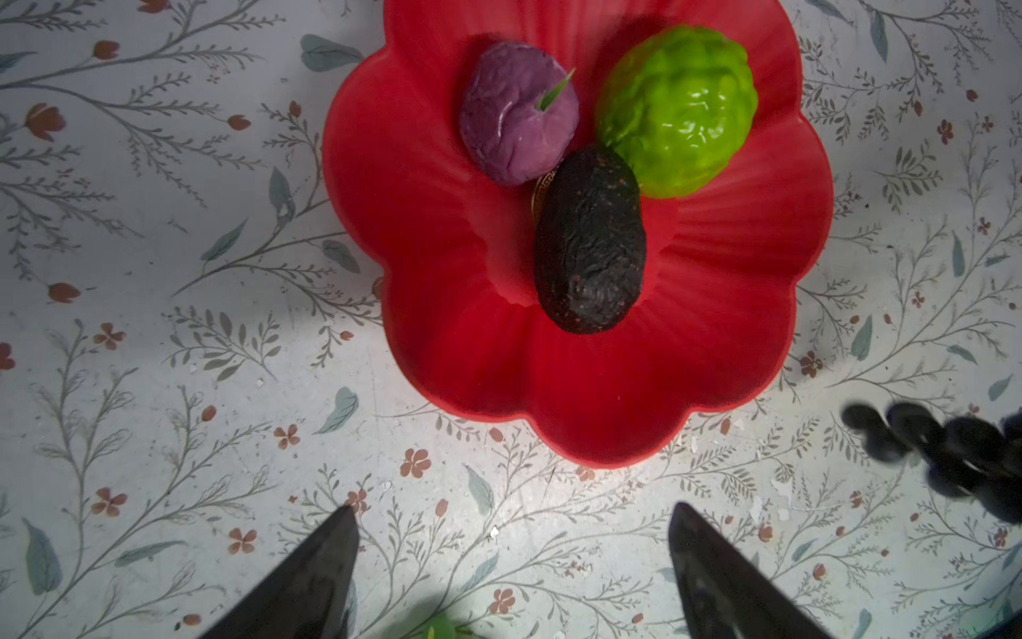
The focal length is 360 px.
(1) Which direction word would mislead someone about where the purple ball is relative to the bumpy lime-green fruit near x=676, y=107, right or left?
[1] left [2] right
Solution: 2
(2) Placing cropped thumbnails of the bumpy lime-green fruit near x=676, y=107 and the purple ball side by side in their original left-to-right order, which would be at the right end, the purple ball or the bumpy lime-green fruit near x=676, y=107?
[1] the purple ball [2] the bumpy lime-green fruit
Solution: 2
